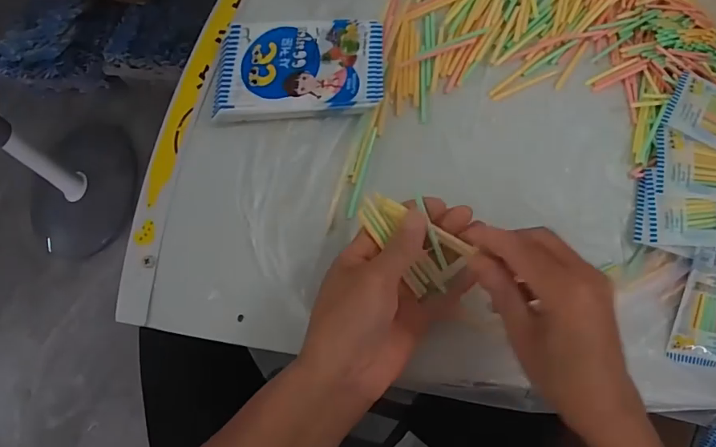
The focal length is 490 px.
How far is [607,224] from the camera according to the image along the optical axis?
329mm

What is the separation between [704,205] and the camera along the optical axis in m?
0.313

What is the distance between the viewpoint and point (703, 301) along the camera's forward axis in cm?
31.0

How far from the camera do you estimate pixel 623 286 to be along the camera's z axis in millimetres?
319

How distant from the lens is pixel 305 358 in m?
0.240

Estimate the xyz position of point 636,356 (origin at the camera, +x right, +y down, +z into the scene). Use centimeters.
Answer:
(20.2, 9.6, 31.0)

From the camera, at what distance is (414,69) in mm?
338

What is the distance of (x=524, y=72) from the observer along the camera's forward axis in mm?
348

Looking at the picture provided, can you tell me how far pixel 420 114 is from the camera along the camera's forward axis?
0.334 m

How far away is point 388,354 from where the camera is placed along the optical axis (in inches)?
9.95
